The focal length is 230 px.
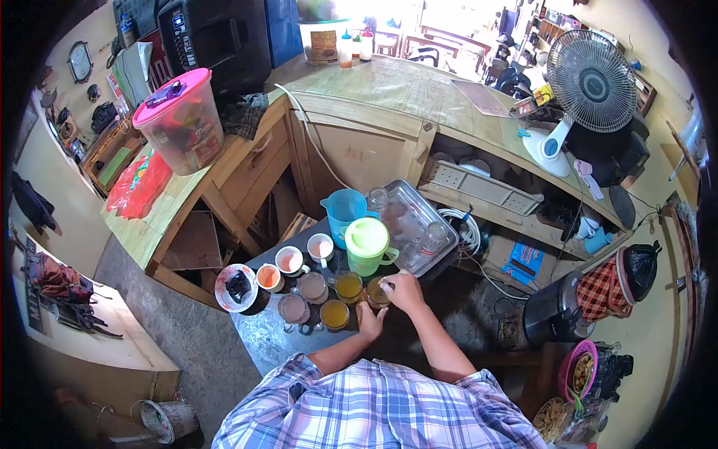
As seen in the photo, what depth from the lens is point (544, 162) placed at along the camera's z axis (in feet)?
2.108

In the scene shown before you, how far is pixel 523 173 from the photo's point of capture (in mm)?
1011

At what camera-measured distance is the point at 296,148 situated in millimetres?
1015

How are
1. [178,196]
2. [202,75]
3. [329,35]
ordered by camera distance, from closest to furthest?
[202,75], [178,196], [329,35]

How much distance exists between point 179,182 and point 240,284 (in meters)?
0.376

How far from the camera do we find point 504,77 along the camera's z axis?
2.560 m

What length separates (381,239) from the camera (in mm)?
562

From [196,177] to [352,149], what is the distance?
25.06 inches

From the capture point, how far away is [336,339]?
0.631 m

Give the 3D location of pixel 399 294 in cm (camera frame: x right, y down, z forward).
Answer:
(8.3, 17.4, 50.7)

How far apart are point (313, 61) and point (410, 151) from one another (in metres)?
0.682

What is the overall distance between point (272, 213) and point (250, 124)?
0.479 metres

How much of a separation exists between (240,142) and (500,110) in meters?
1.070

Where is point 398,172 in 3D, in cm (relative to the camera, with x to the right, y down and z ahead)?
(15.1, -19.8, 97.1)

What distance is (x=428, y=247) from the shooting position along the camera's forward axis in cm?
72.6

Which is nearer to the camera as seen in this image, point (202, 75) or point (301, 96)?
point (202, 75)

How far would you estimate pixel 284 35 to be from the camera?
0.907 m

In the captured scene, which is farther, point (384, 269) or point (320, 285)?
point (384, 269)

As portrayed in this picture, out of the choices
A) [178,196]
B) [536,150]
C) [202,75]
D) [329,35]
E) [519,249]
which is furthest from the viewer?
[519,249]

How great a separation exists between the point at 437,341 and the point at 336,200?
464mm

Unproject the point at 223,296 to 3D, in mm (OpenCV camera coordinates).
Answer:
(-455, 250, 616)

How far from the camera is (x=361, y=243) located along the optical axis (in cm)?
56.2
